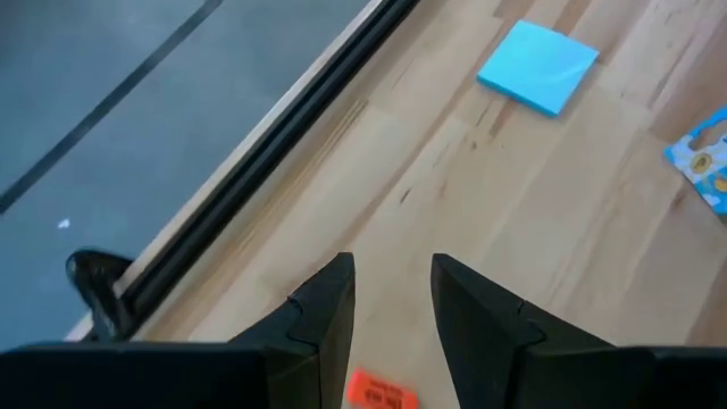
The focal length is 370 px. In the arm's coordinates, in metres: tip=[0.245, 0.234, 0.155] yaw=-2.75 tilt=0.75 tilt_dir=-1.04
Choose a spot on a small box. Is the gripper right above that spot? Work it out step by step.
Small box: pixel (536, 67)
Where the gripper would land: (413, 325)
Offset right in the picture ≈ 0.122 m
Offset up in the picture ≈ 0.218 m
Picture right, in the arm's axes = (cos(yaw), sin(yaw)) = (cos(-2.75), sin(-2.75)) = (-0.924, -0.382)
Picture up, in the arm's axes = (-sin(yaw), cos(yaw)) = (0.382, -0.924)
Move = offset right · picture right + offset up · picture up = 0.122 · (-0.924, -0.382) + 0.218 · (0.382, -0.924) = (-0.029, -0.248) m
Goal = tip + move = (0.245, 0.234) + (-0.029, -0.248) = (0.216, -0.014) m
Length of the move = √((-0.029)² + (-0.248)²) = 0.250 m
Lined up (within 0.02 m)? 0.250 ≥ 0.02, so no
